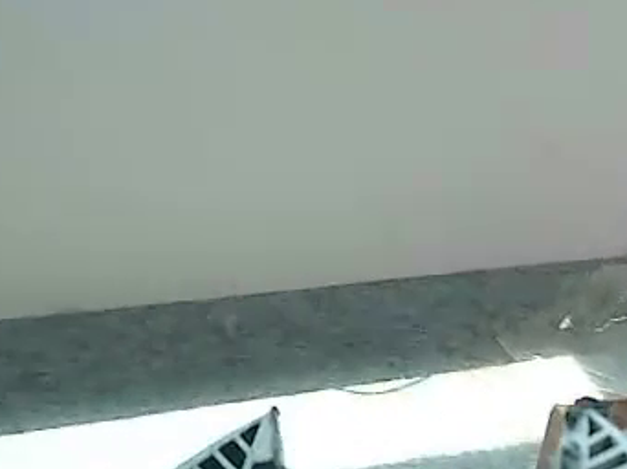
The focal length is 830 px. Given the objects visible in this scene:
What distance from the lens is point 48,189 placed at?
460mm

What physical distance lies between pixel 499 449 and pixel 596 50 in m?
0.27

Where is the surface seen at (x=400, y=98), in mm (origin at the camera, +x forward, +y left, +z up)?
(499, -52, 81)

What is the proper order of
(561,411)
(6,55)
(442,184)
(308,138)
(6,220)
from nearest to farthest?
(561,411) → (6,55) → (6,220) → (308,138) → (442,184)

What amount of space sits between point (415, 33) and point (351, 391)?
8.14 inches

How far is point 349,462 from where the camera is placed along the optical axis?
388mm

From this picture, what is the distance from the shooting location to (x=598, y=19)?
51.4 centimetres

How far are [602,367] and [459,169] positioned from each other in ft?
0.50

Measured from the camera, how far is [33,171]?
45.3cm

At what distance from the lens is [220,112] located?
18.50 inches

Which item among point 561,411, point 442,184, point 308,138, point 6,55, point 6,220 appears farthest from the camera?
point 442,184

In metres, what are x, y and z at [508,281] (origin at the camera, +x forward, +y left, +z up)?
(0.562, -0.134, -0.032)

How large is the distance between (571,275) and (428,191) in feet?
0.41

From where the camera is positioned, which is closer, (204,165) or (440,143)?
(204,165)

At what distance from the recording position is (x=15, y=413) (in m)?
0.41

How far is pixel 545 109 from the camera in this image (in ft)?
1.75

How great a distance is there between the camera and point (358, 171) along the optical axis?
512mm

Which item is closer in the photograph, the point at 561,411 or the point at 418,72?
the point at 561,411

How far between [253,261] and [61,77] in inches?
6.17

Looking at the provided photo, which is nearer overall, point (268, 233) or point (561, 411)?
point (561, 411)

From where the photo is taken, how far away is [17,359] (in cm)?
44.8

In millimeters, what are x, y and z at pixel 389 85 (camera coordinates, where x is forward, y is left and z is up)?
(492, -45, 87)

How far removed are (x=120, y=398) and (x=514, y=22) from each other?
31.1 cm
